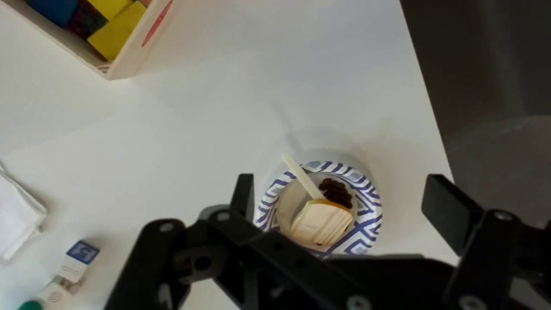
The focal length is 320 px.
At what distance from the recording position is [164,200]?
39.2 cm

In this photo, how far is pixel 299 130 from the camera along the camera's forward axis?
1.238 ft

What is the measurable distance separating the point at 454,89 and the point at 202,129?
63.3 centimetres

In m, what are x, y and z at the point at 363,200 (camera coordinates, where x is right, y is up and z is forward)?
(0.105, -0.054, 0.385)

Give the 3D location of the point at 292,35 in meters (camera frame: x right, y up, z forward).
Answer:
(0.016, 0.133, 0.347)

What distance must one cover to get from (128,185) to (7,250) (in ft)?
0.59

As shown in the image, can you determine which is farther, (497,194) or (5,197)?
(497,194)

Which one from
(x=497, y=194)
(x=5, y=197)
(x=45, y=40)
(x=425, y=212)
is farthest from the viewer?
(x=497, y=194)

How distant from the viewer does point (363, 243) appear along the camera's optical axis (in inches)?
15.31

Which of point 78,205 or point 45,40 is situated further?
point 78,205

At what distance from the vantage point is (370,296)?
0.07 metres

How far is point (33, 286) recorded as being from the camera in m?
0.42

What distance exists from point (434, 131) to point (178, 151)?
0.31 m

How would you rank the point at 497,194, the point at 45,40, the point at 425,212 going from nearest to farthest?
the point at 425,212, the point at 45,40, the point at 497,194

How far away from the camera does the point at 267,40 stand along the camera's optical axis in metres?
0.35

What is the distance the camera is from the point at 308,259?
0.288 feet

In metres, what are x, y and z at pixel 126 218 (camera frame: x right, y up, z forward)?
(-0.189, -0.078, 0.396)

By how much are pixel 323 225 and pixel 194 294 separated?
203mm

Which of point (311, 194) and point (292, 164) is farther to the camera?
point (311, 194)

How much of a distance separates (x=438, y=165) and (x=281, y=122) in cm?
20.8

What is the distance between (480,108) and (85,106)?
802 millimetres

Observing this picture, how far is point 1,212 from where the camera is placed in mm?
383

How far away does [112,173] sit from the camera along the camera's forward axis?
38.0cm
